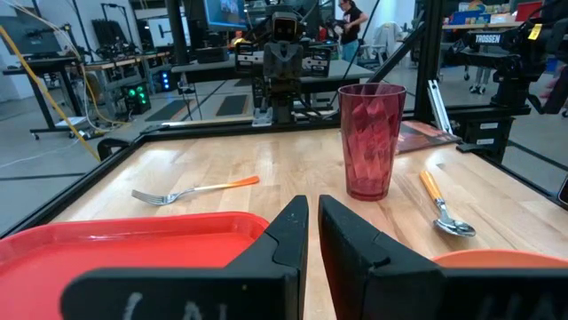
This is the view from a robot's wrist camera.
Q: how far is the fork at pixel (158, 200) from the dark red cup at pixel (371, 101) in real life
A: 364 mm
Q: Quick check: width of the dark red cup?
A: 73 mm
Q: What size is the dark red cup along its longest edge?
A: 176 mm
